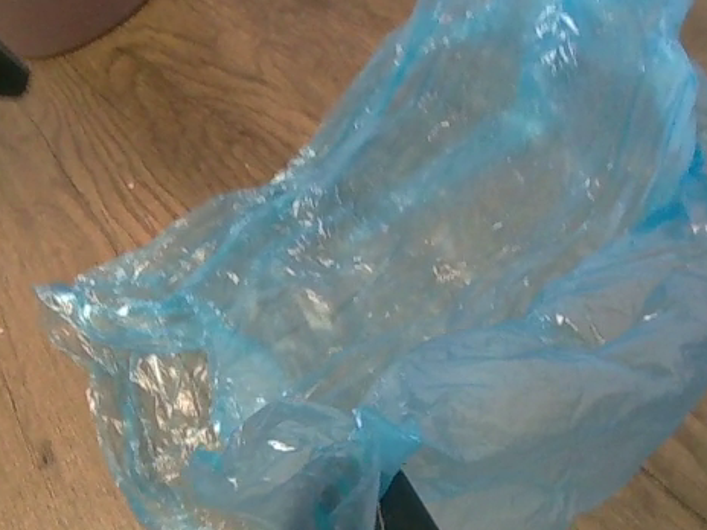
How far is the point at (124, 433) from where the picture was taken? (in cm) Reply in plain English. -> About 30.7 centimetres from the camera.
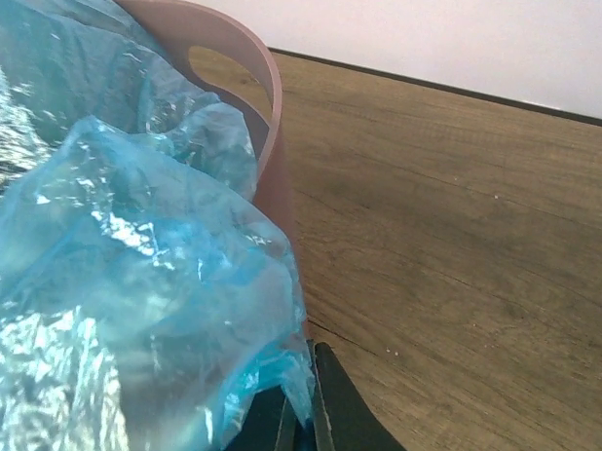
How far is the point at (302, 402) from where the picture was taken? (in cm) Reply in plain English. -> About 6.7 centimetres from the camera.
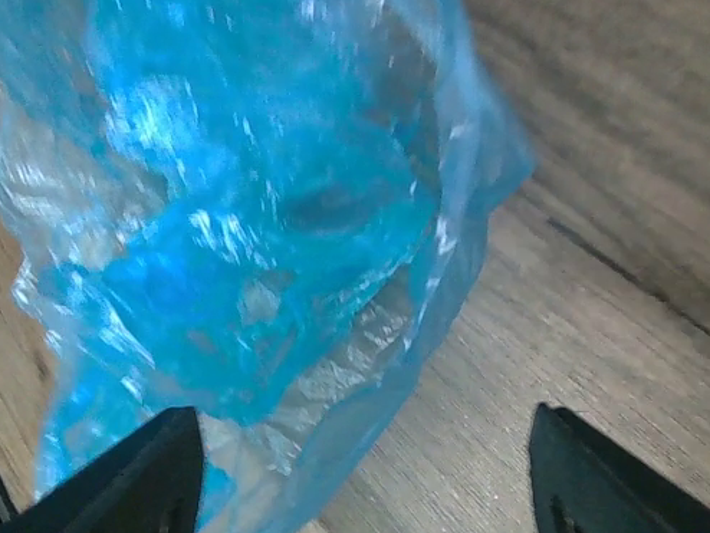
How far is the point at (344, 490) from where the picture was taken? (in cm) Reply in plain English. -> About 18.2 centimetres from the camera.
